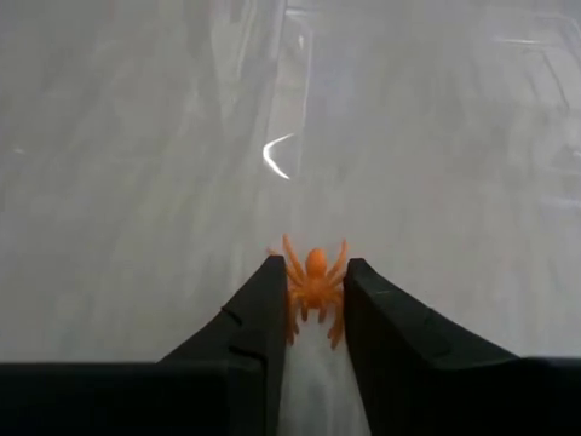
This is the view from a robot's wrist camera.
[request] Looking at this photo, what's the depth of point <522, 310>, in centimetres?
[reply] 11.0 centimetres
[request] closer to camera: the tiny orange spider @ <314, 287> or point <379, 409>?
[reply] point <379, 409>
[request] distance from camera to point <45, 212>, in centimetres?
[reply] 11.6 centimetres
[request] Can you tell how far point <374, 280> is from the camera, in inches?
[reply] 3.6 inches
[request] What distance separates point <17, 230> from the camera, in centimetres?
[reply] 11.3 centimetres
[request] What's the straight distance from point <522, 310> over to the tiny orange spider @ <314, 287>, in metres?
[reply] 0.058 metres
